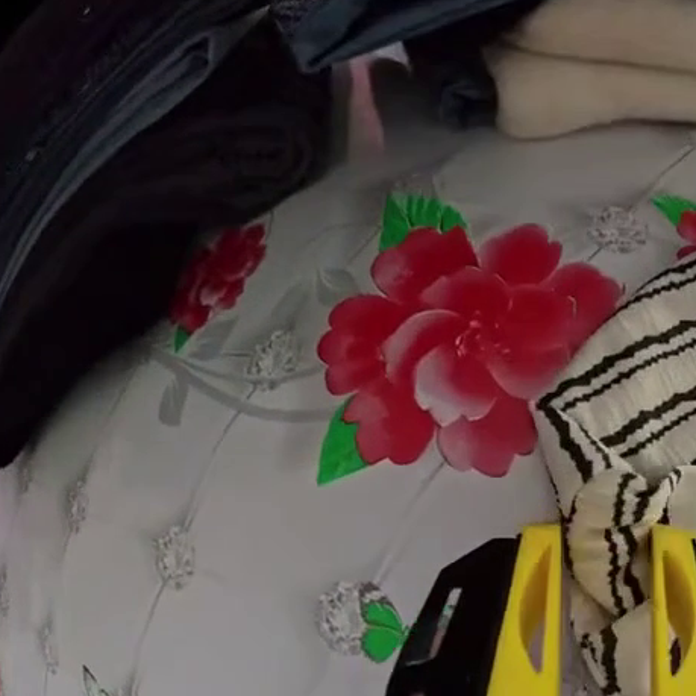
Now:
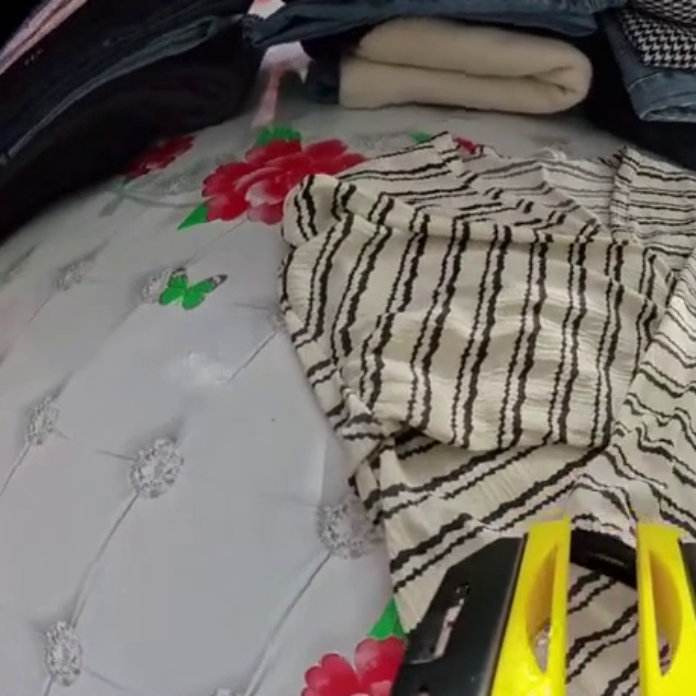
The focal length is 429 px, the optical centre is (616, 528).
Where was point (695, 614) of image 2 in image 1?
moved
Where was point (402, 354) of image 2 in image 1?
out of view
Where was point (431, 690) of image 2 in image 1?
on the gripper
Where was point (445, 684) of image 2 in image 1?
on the gripper
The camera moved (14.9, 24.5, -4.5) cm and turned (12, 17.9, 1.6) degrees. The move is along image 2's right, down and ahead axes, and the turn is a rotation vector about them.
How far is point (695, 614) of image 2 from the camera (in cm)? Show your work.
In image 1: it moved, so can't triangulate
Depth by eye: about 9.2 cm
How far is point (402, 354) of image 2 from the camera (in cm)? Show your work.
In image 1: out of view, so can't triangulate
Depth by eye: about 21.7 cm
